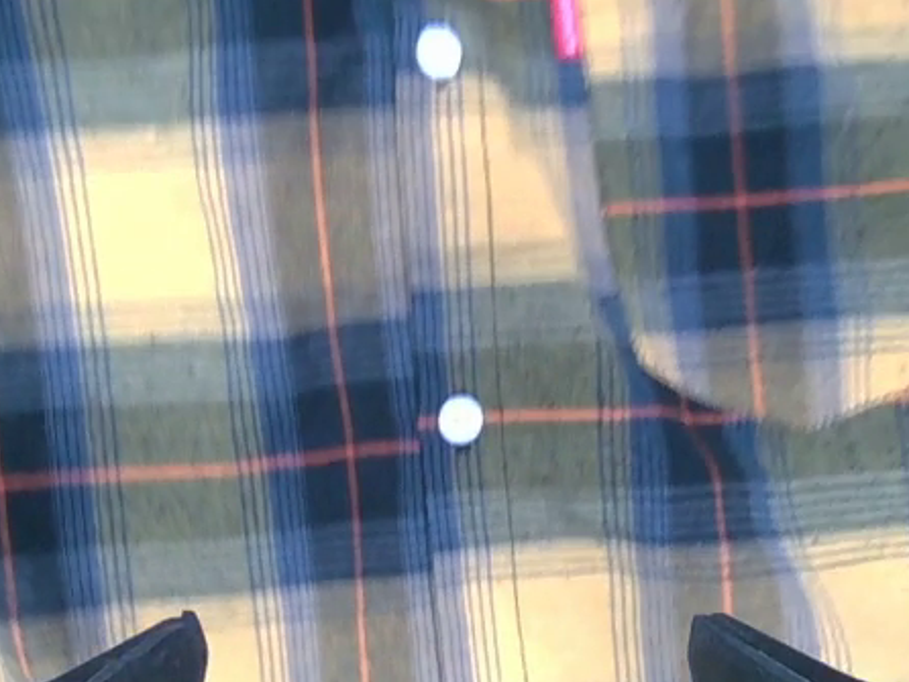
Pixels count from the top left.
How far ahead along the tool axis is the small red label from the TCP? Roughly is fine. ~18 cm
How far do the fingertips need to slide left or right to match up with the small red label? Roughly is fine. 4 cm to the right
